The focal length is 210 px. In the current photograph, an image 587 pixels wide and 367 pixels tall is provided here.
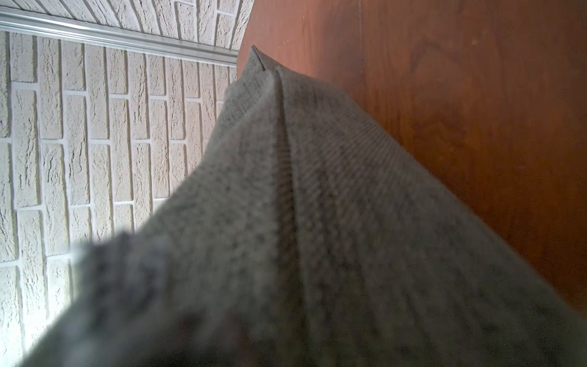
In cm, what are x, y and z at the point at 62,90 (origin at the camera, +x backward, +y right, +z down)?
(-51.5, -55.5, -20.9)

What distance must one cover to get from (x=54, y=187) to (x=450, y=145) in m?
0.764

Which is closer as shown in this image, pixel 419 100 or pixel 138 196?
pixel 419 100

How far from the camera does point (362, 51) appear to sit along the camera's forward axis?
13.9 cm

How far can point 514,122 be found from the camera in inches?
2.91

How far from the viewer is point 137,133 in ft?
1.878

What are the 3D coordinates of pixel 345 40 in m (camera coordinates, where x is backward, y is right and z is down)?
(-0.153, 0.046, -0.097)

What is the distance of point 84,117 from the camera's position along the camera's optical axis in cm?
53.0

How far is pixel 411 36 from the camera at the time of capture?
108mm

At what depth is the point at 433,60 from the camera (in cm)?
9.8

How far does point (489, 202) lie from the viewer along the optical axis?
0.267ft

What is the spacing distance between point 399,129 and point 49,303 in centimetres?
80.7

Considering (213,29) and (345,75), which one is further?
(213,29)

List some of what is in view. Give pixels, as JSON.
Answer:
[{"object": "grey bag", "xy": [317, 222]}]

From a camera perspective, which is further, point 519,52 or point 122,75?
point 122,75

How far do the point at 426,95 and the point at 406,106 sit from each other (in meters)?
0.011

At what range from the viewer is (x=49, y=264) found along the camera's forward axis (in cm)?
50.2

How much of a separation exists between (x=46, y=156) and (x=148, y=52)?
13.95 inches
